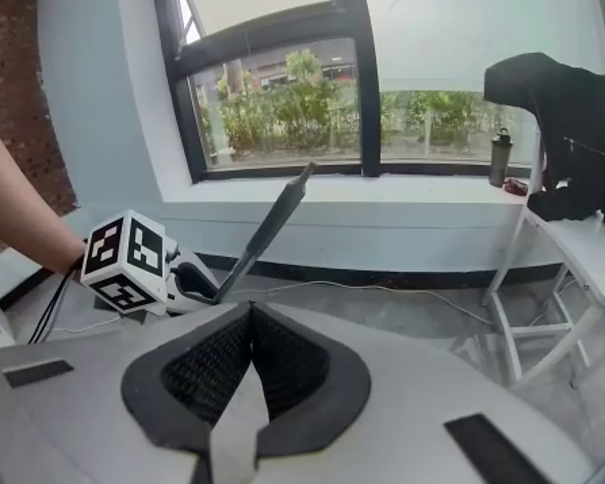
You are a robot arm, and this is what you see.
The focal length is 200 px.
> Range to pixel (211, 138)? (Unit: cm) Number only.
95
> Guess how far pixel (379, 49) is from the lens. (Unit: cm) Number only.
60
> Quick one: depth of pixel (329, 285)? (Unit: cm) Number only.
89
> Which of pixel (92, 265) and pixel (433, 269) is at the greater distance from the camera?
pixel (433, 269)
> What's the distance from my viewpoint to pixel (199, 93)? (Unit: cm) Number only.
80
> Please report the distance between the lens and pixel (191, 41). (Unit: cm) Number only.
59
